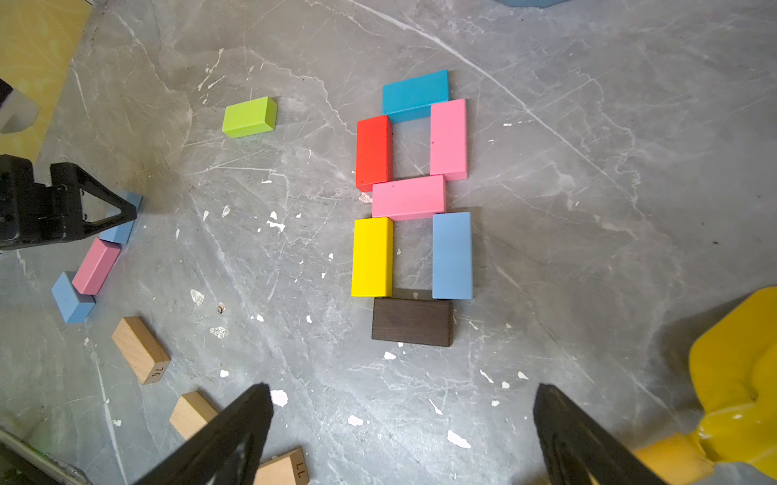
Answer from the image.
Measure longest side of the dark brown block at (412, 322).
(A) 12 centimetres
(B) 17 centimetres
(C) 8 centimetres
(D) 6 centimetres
(D)
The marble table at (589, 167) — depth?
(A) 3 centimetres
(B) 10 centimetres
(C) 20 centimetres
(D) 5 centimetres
(C)
